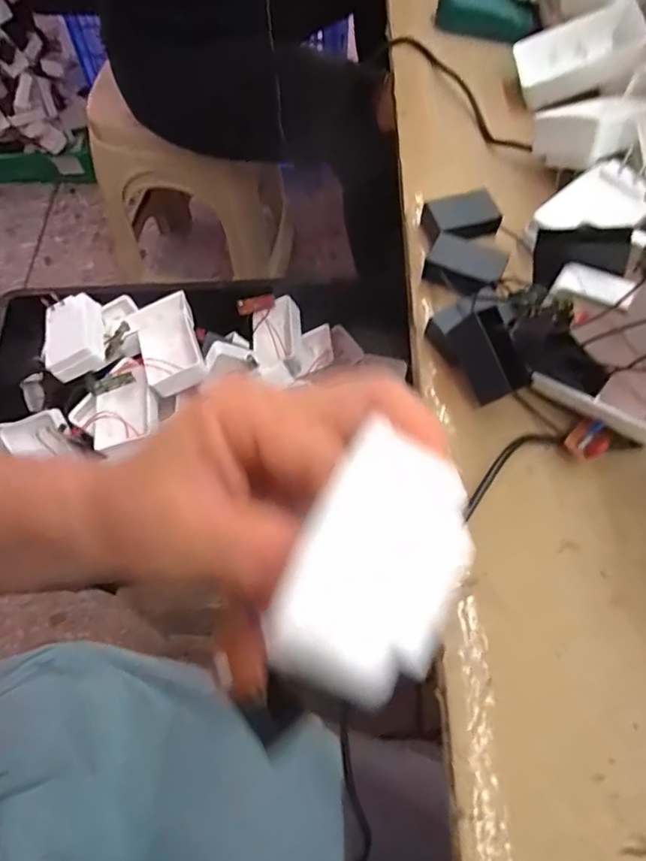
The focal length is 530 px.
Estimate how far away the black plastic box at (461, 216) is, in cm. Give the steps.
Edges: (420, 226), (498, 209)
Physical size ≈ 5.6 cm
Apparent size = √((498 - 420)² + (226 - 209)²) = 80 px
Distance from the camera = focal length · physical size / apparent size = 530 · 5.6 / 80 = 37.1 cm
